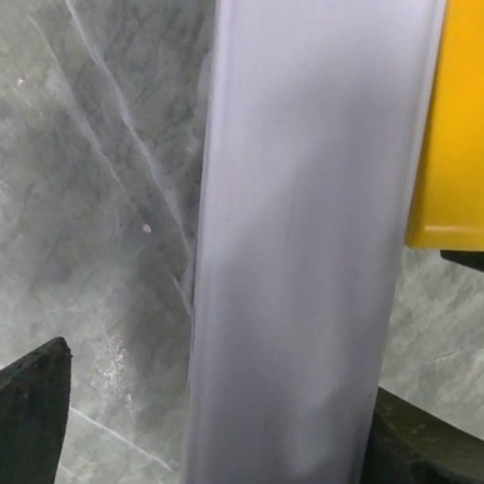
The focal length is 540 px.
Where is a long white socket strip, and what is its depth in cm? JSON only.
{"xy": [327, 45], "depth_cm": 7.0}
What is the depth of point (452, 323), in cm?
20.4
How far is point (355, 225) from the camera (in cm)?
7.6
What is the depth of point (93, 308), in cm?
17.6
